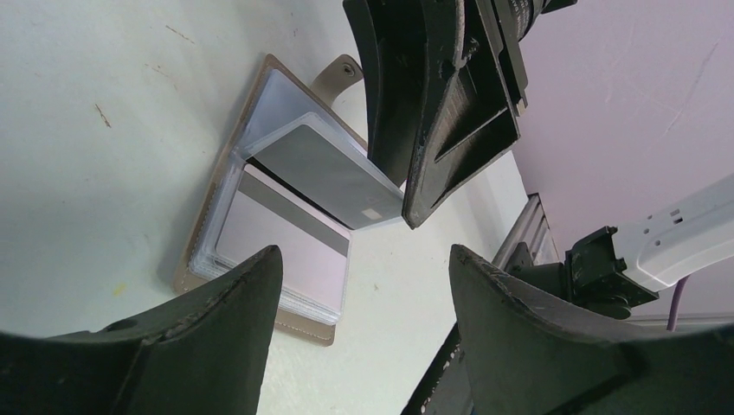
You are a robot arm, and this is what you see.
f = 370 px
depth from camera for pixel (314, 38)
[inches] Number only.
11.4
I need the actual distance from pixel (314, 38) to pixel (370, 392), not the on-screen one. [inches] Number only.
10.3
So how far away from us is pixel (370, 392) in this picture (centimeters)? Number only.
24.6
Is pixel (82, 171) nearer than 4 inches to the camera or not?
no
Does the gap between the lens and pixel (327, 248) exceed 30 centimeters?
no
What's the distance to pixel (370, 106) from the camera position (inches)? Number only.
8.5
